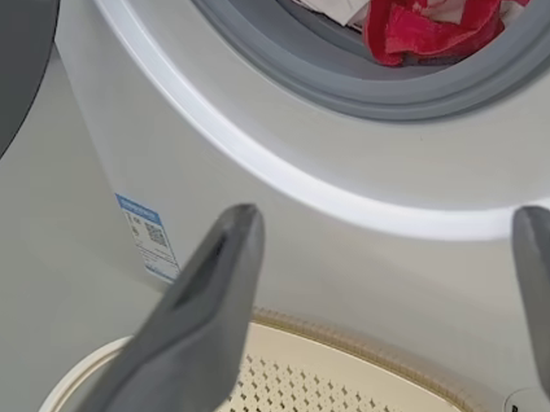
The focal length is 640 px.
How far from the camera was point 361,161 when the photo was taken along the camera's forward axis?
419mm

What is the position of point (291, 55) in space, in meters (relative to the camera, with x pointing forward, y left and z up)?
(0.407, -0.010, 0.097)

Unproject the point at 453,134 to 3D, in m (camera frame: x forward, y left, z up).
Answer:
(0.359, -0.103, 0.042)

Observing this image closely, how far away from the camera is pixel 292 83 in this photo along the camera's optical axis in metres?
0.416

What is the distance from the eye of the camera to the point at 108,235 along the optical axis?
2.658ft

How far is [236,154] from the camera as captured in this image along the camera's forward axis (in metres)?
0.472

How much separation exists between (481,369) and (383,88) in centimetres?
21.3

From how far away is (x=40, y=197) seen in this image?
89.3 centimetres

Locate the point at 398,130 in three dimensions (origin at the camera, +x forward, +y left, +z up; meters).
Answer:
(0.385, -0.076, 0.047)

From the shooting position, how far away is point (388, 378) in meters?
0.435

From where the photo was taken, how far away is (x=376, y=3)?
0.409 meters

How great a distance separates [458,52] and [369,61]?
0.212 ft

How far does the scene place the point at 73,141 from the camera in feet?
3.261

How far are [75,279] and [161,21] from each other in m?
0.393

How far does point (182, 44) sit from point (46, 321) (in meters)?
0.386

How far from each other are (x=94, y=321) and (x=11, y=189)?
0.310 meters

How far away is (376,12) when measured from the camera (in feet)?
1.344
